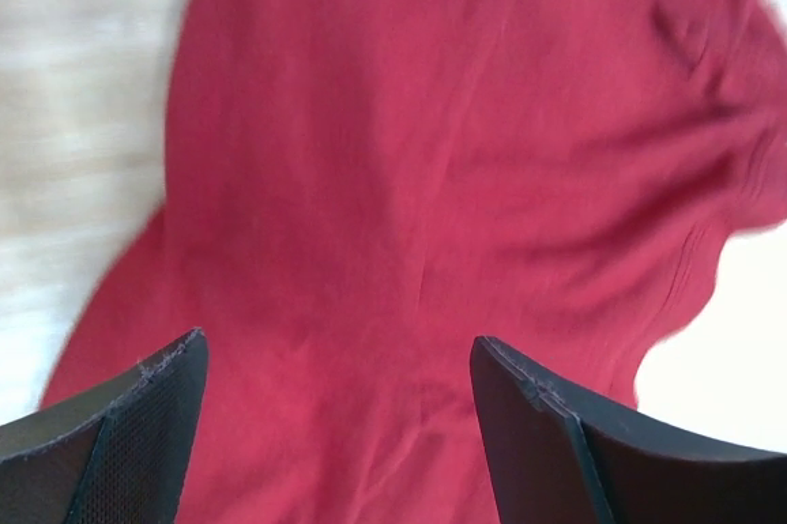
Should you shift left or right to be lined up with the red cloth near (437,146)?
Right.
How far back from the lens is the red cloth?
212 millimetres.
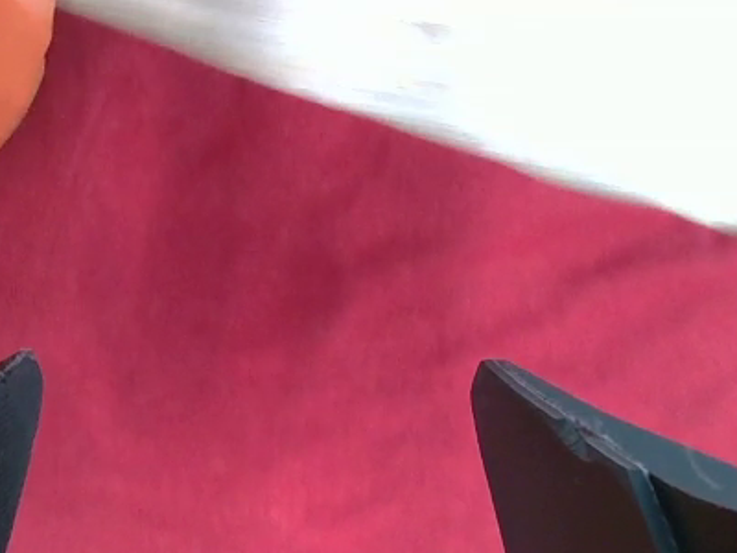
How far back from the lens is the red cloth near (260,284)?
203 millimetres.
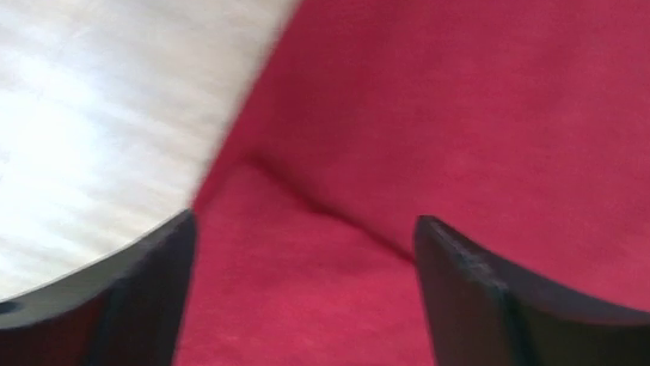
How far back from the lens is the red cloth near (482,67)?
193 millimetres.
